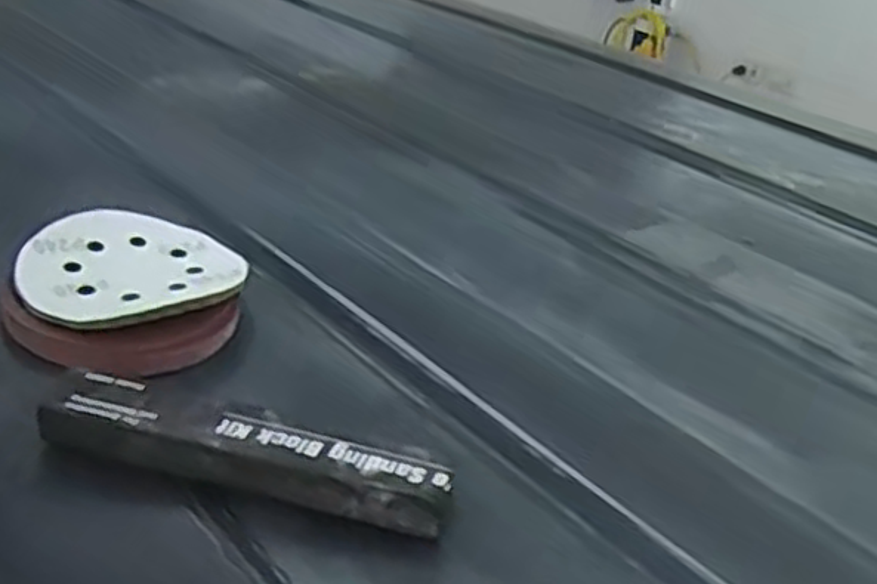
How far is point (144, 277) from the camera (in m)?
0.51
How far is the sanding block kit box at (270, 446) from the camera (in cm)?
40.0
